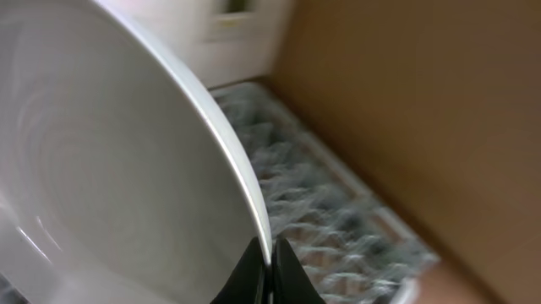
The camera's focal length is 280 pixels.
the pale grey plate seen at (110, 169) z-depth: 121 millimeters.
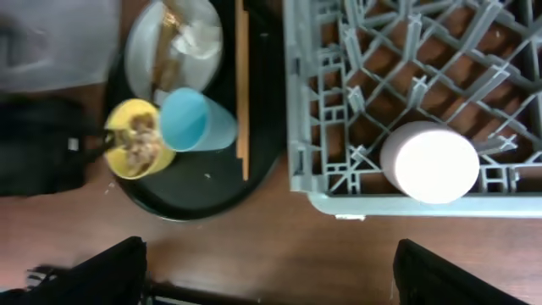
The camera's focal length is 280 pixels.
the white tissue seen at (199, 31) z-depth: 388 millimeters.
